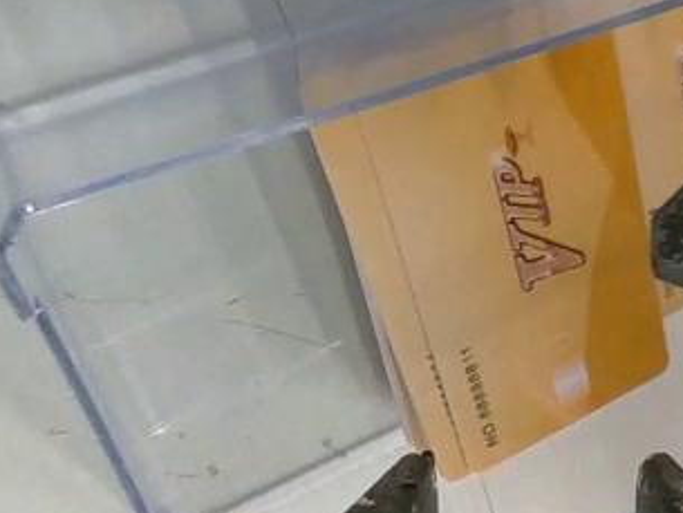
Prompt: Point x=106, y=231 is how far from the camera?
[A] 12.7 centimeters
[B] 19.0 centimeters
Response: B

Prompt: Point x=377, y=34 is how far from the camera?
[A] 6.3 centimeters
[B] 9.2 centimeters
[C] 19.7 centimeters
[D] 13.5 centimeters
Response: C

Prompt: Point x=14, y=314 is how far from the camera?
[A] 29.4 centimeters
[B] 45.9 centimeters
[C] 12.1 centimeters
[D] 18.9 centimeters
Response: D

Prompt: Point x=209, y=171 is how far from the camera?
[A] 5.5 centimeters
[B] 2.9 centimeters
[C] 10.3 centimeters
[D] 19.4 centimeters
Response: D

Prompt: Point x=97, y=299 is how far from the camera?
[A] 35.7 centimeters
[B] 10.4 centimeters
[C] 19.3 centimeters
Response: C

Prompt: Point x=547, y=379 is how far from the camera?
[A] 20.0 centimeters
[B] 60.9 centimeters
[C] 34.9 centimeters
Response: A

